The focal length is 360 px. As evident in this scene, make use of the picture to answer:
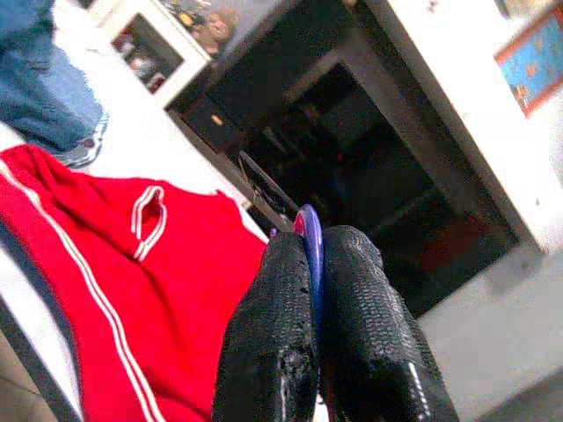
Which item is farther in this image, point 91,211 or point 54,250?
point 91,211

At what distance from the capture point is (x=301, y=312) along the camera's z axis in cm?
6.2

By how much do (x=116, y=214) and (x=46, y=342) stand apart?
0.174m

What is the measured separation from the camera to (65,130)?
426 millimetres

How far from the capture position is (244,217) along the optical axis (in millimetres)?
850

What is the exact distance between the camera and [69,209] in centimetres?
34.0

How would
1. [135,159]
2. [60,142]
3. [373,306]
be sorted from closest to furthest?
[373,306] → [60,142] → [135,159]

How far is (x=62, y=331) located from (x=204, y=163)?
665 millimetres

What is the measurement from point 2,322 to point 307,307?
237 millimetres

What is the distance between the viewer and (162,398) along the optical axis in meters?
0.245

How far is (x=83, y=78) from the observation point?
63.2 centimetres

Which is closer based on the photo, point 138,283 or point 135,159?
point 138,283

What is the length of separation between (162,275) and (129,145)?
32.9cm

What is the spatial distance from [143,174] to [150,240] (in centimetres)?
18.7

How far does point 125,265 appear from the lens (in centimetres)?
34.1

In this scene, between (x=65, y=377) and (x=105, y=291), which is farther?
(x=105, y=291)

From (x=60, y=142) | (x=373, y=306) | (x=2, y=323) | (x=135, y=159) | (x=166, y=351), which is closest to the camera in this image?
(x=373, y=306)

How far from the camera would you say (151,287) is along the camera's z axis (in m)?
0.342

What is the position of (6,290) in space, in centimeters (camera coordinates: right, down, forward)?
(-17.5, 5.3, 22.4)

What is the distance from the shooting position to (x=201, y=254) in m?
0.462

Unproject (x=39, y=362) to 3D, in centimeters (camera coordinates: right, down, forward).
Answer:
(-14.8, 9.4, 21.5)

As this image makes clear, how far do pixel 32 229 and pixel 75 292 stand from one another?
6.0cm

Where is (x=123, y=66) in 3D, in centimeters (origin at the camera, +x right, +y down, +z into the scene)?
(-42.2, -37.3, 93.7)
